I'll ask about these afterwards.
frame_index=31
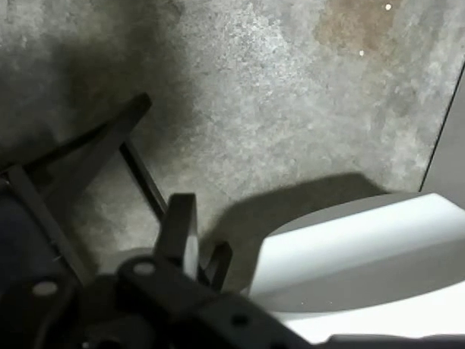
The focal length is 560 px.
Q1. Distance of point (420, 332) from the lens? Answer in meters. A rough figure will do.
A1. 0.5 meters

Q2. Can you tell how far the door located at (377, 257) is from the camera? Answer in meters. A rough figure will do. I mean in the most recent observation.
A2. 0.7 meters

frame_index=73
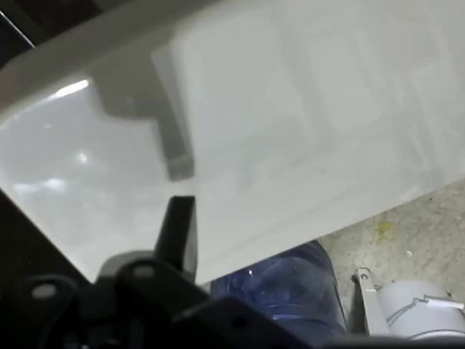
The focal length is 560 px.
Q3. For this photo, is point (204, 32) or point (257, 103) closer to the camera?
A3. point (204, 32)

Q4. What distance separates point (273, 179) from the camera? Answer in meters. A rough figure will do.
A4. 0.2 meters

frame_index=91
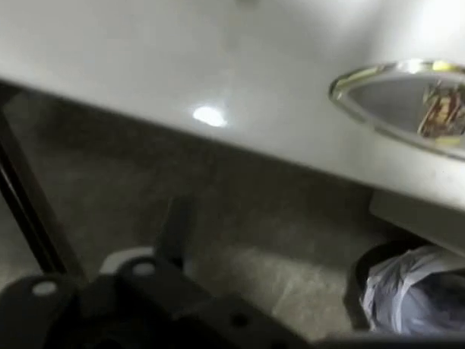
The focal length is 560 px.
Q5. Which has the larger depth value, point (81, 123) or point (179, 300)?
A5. point (81, 123)

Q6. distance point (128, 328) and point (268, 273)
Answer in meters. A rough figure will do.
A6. 1.0 meters

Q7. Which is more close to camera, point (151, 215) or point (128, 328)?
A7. point (128, 328)

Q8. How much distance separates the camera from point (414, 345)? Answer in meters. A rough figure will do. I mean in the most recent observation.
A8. 0.1 meters

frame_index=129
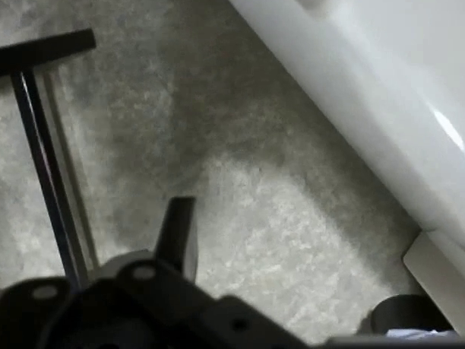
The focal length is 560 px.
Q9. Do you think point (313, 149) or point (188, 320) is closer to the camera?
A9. point (188, 320)

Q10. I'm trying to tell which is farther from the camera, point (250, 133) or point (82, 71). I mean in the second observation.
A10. point (250, 133)

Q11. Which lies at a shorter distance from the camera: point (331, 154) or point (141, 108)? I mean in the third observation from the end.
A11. point (141, 108)

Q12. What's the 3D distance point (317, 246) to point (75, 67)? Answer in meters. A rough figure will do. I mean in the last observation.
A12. 0.6 meters

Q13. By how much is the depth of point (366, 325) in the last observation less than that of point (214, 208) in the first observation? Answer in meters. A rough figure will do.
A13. 0.3 meters

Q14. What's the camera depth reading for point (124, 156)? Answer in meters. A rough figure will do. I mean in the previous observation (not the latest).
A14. 1.1 meters

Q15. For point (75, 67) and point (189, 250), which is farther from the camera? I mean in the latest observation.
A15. point (75, 67)

